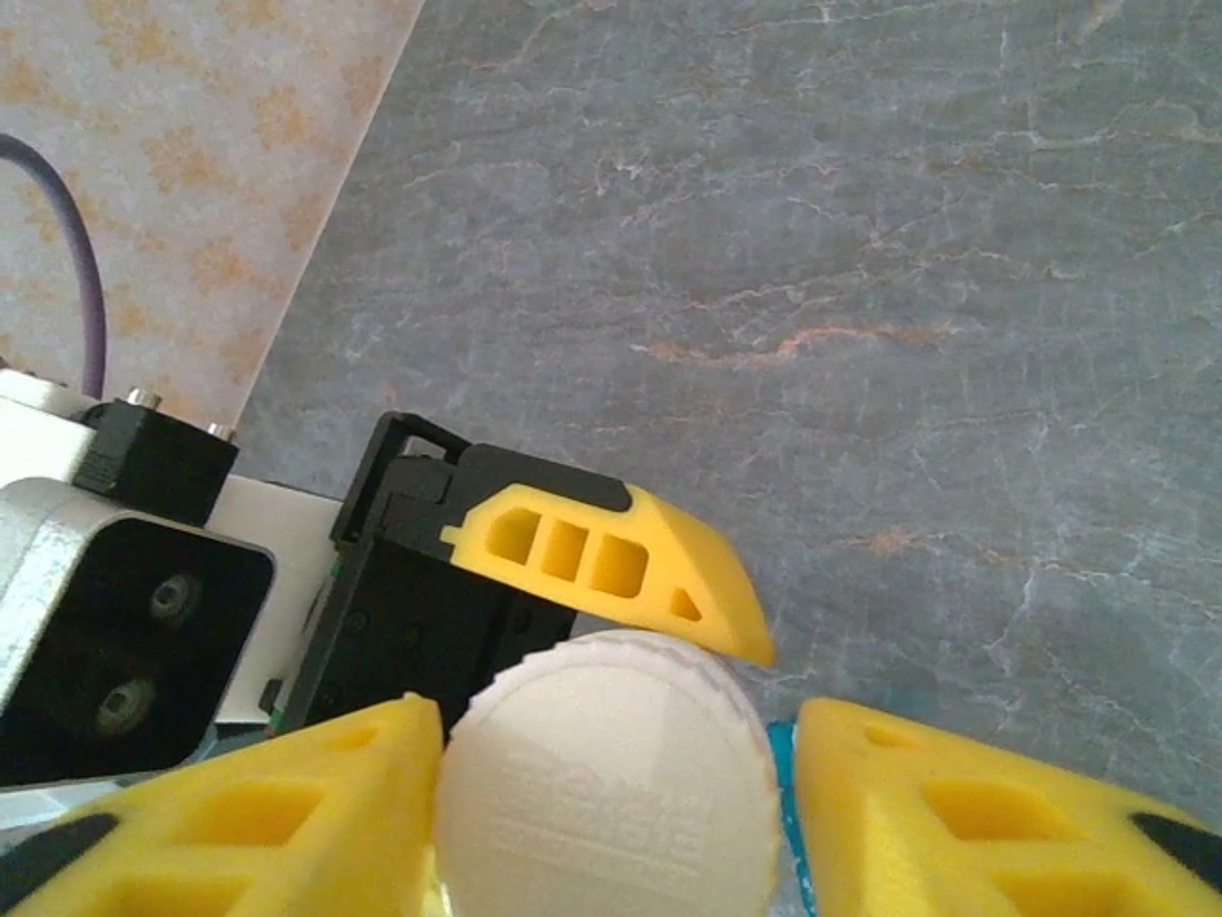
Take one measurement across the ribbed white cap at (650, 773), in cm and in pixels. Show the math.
Real size ≈ 3.8 cm
Edge pixels: (442, 773), (774, 773)
Apparent size = 774 - 442 = 332 px
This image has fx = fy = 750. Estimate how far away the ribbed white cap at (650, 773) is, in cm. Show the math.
Distance = focal length · real size / apparent size = 750 · 3.8 / 332 = 8.6 cm
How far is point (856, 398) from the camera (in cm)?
36.9
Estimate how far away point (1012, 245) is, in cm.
34.1
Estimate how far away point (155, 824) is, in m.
0.062
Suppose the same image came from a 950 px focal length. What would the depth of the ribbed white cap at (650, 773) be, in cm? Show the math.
Distance = focal length · real size / apparent size = 950 · 3.8 / 332 = 10.9 cm
